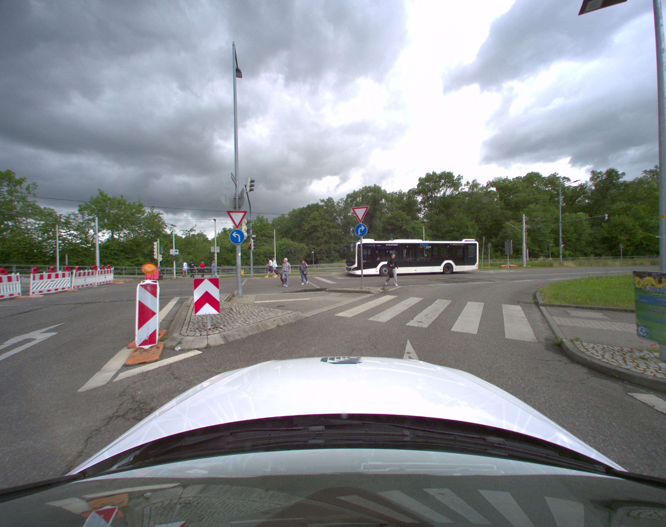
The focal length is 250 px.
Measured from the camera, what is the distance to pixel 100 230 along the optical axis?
106ft

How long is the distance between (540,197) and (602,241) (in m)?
15.8

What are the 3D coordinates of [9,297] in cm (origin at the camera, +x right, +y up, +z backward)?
(-1351, -142, -1024)

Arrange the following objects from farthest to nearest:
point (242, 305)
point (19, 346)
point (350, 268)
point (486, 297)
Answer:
1. point (350, 268)
2. point (486, 297)
3. point (242, 305)
4. point (19, 346)

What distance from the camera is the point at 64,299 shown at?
34.6 ft

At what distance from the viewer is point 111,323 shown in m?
6.31

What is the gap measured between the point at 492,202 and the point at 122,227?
6969cm

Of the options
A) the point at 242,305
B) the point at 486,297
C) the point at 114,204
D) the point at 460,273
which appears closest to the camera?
the point at 242,305

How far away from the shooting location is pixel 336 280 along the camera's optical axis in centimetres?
1687

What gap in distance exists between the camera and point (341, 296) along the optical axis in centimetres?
993

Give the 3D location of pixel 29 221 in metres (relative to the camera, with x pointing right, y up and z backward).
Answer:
(-38.65, 4.97, -31.30)

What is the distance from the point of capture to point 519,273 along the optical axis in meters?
21.6

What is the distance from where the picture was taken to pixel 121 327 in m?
5.86

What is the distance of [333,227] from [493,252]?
36.9 meters

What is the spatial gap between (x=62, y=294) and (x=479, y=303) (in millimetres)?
18698

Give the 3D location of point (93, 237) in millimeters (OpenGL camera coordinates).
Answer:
(-30595, 3035, -31278)

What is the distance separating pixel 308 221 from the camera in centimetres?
6566

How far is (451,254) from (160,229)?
136 feet

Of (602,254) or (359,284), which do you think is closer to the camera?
(359,284)

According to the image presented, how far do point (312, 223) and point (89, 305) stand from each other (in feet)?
184

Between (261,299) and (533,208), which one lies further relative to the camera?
(533,208)

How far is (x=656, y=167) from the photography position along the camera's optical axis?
341 centimetres
